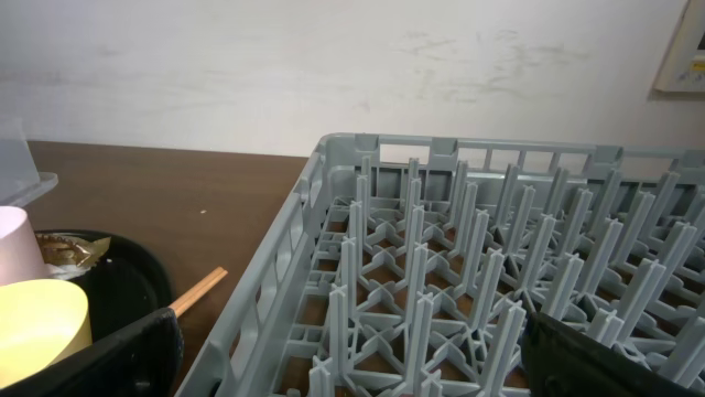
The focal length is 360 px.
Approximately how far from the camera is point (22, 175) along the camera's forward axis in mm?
521

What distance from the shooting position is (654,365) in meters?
0.268

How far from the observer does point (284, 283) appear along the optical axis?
26.5 cm

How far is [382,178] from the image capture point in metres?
0.447

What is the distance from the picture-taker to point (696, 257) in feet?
1.238

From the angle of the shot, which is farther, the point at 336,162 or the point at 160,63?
the point at 160,63

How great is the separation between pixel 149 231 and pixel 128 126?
340 millimetres

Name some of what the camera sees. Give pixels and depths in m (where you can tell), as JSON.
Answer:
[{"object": "rack", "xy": [463, 253]}, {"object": "chopsticks", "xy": [198, 289], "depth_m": 0.305}]

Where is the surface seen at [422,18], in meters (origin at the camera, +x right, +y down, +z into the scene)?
(0.105, -0.259, 0.513)

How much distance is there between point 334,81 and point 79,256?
412 millimetres

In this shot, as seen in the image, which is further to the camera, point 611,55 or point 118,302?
point 611,55

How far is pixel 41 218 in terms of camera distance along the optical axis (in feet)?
1.531

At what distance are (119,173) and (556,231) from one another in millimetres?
644

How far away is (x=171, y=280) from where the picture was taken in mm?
363

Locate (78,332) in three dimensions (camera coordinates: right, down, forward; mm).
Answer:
(-188, 94, 246)

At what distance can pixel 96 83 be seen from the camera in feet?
2.109

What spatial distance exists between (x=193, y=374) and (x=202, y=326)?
0.572 ft

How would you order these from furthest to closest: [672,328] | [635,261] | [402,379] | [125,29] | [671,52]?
1. [125,29]
2. [671,52]
3. [635,261]
4. [672,328]
5. [402,379]
